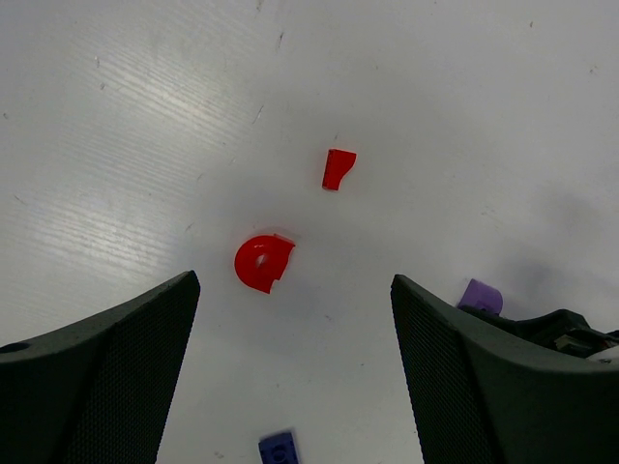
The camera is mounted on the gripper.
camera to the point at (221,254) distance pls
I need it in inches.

About 11.9 in from the camera.

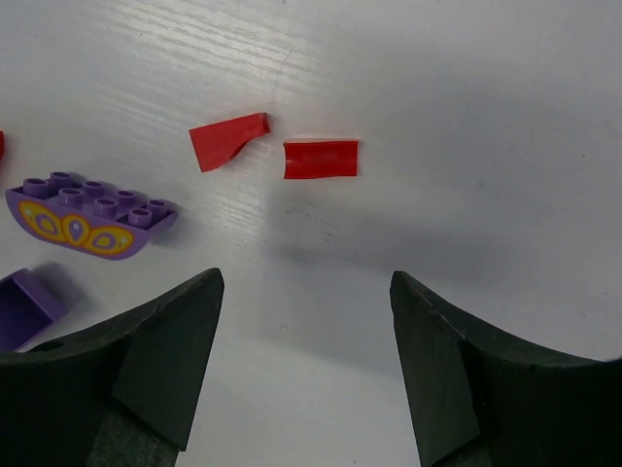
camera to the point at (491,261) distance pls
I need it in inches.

About 7.4 in from the camera.

